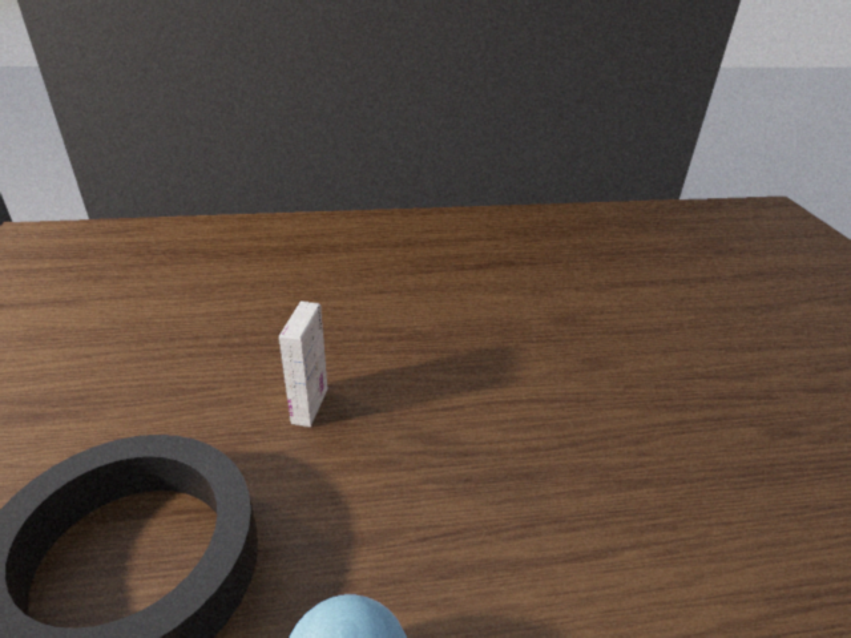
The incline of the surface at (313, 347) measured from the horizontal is 90°.
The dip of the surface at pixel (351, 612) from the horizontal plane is 22°.
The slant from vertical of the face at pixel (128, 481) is 0°.
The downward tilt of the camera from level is 36°.
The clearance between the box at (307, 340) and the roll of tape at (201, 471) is 4.6 cm.
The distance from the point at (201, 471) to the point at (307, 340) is 7.5 cm.
